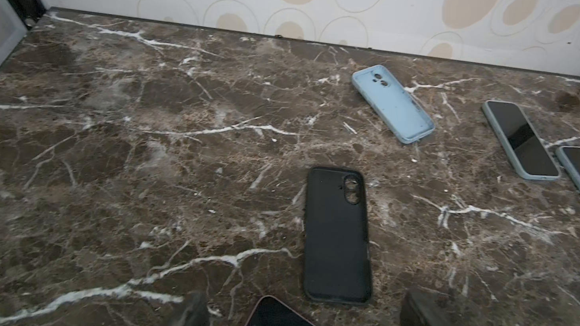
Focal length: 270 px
forward reach from the fingertips to the black phone case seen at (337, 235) (cm) ... 17.3
the black phone case left-right relation to gripper ... right
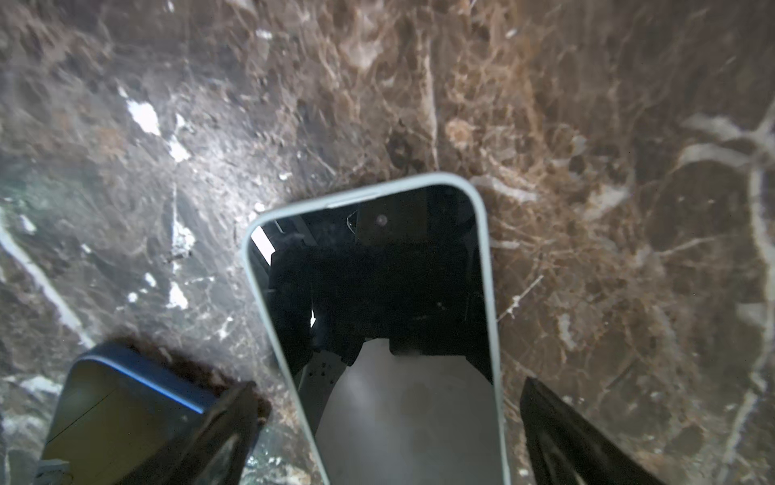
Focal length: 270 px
forward reach from the fingertips to the pale-rimmed phone case seen at (378, 314) (cm) ... 1.4
the dark blue phone seen at (125, 399) left-right relation to gripper ... left
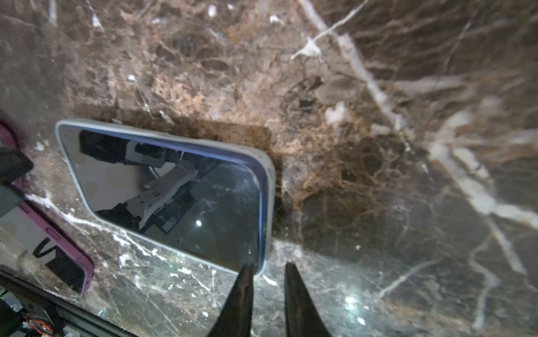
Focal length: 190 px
forward reach from the fingertips to the phone case seen at (269, 192) (cm) ... 1.3
